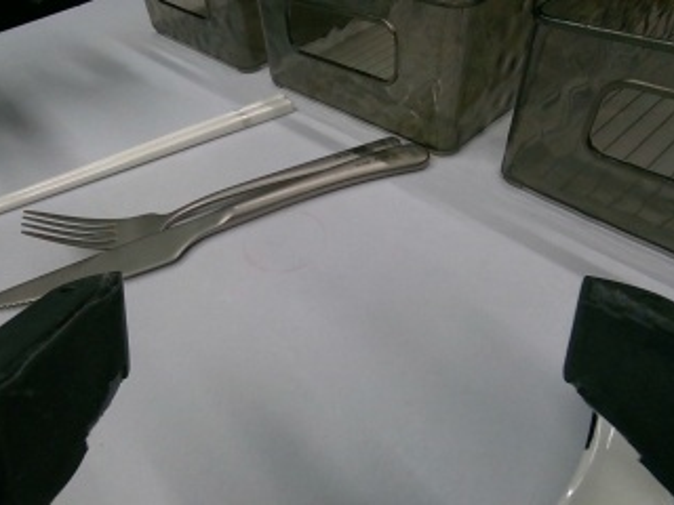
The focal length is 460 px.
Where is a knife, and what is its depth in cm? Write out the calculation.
Location: (159, 249)
Edges: (1, 308), (424, 149)
Span in the image = sqrt((424 - 1)^2 + (308 - 149)^2) = 452 px
Actual span ≈ 22.0 cm
Depth = focal length * actual span / span in the image = 460 * 22.0 / 452 = 22.4 cm
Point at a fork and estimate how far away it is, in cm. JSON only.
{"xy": [81, 232], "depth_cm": 23.4}
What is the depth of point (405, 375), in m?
0.160
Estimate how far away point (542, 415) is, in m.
0.143
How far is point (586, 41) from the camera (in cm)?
16.3
